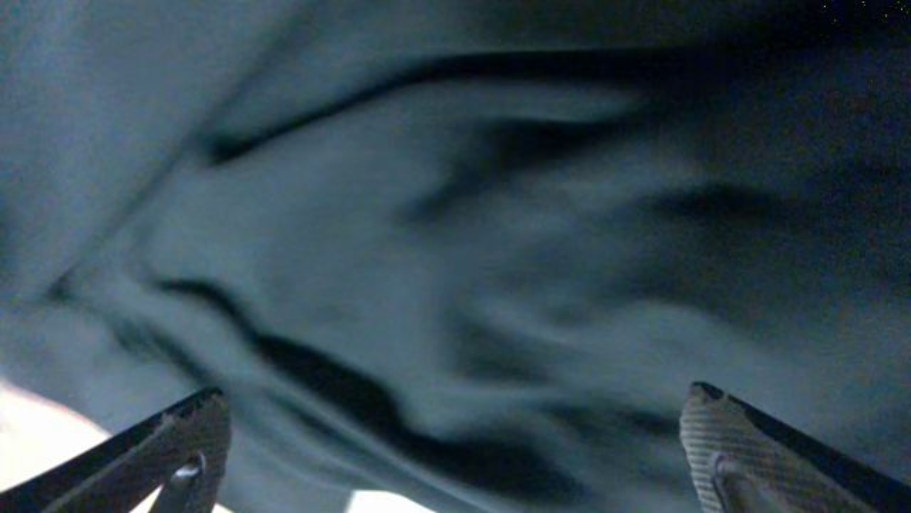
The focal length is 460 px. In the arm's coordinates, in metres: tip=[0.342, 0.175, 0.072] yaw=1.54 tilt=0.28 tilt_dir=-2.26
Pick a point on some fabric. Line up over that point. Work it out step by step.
Fabric: at (441, 220)
Spot straight below the gripper: (502, 289)
Error right in the picture ≈ -0.024 m
Error up in the picture ≈ 0.025 m
Picture right, in the arm's axes = (cos(yaw), sin(yaw)) = (cos(1.54), sin(1.54)) = (0.031, 1.000)
Picture up, in the arm's axes = (-sin(yaw), cos(yaw)) = (-1.000, 0.031)
Move = error right × picture right + error up × picture up = -0.024 × (0.031, 1.000) + 0.025 × (-1.000, 0.031) = (-0.026, -0.023) m
Target = tip + move = (0.342, 0.175) + (-0.026, -0.023) = (0.316, 0.152) m
Distance to move = √((-0.026)² + (-0.023)²) = 0.035 m
Lined up before moving (within 0.02 m)? 0.035 ≥ 0.02, so no
